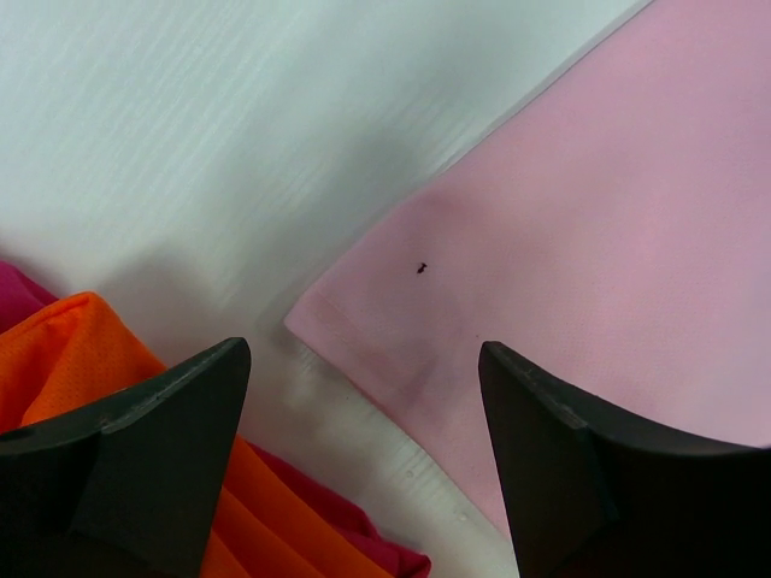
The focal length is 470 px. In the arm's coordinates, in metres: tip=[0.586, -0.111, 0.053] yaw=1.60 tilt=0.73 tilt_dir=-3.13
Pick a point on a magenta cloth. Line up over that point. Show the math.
Magenta cloth: at (22, 298)
Going straight down, the gripper lands at: (364, 336)
Offset right in the image ≈ -0.109 m
Offset up in the image ≈ 0.015 m
Image right, in the arm's axes = (cos(yaw), sin(yaw)) = (cos(1.60), sin(1.60)) = (-0.029, 1.000)
Image up, in the arm's axes = (-sin(yaw), cos(yaw)) = (-1.000, -0.029)
Move = offset right · image right + offset up · image up = -0.109 · (-0.029, 1.000) + 0.015 · (-1.000, -0.029) = (-0.012, -0.109) m
New position = tip + move = (0.586, -0.111) + (-0.012, -0.109) = (0.574, -0.220) m
Distance to move = √((-0.012)² + (-0.109)²) = 0.110 m
Lined up to begin with (within 0.02 m)? 0.110 ≥ 0.02, so no
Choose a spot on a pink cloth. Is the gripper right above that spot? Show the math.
Pink cloth: at (595, 240)
Going straight down, the gripper lands at: (364, 336)
Offset right in the image ≈ 0.078 m
Offset up in the image ≈ 0.035 m
Image right, in the arm's axes = (cos(yaw), sin(yaw)) = (cos(1.60), sin(1.60)) = (-0.029, 1.000)
Image up, in the arm's axes = (-sin(yaw), cos(yaw)) = (-1.000, -0.029)
Move = offset right · image right + offset up · image up = 0.078 · (-0.029, 1.000) + 0.035 · (-1.000, -0.029) = (-0.037, 0.077) m
New position = tip + move = (0.586, -0.111) + (-0.037, 0.077) = (0.549, -0.034) m
Distance to move = √((-0.037)² + 0.077²) = 0.085 m
Lined up (within 0.02 m)? 0.085 ≥ 0.02, so no
